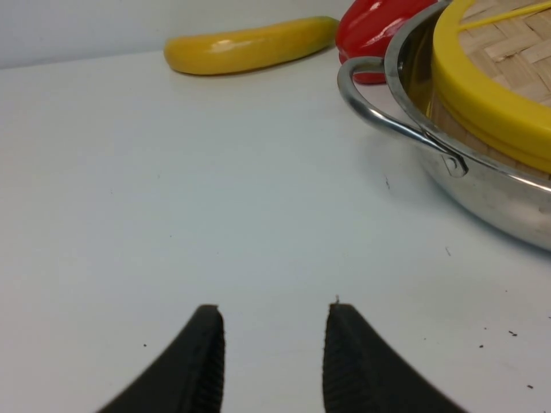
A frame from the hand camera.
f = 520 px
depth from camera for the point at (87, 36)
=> 0.54 metres.
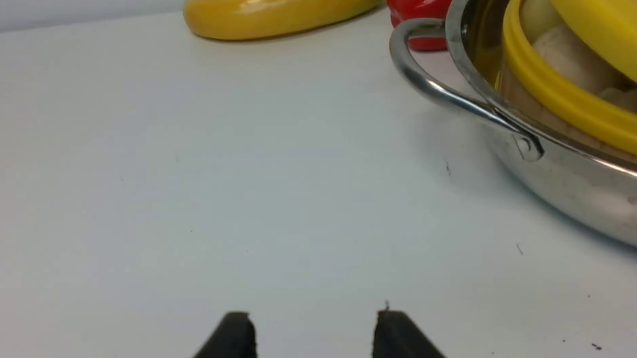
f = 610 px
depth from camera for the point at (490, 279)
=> 0.29 metres.
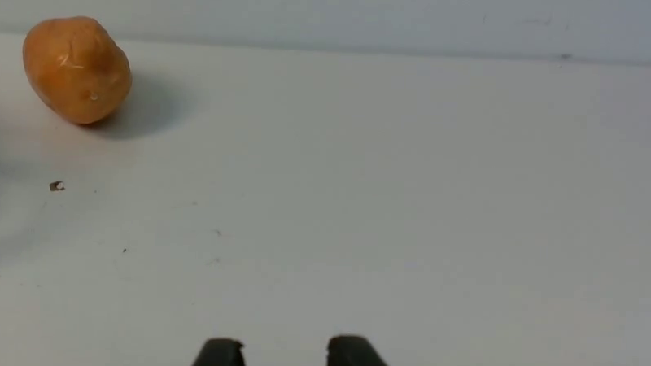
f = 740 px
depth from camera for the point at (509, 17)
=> 0.59 metres.
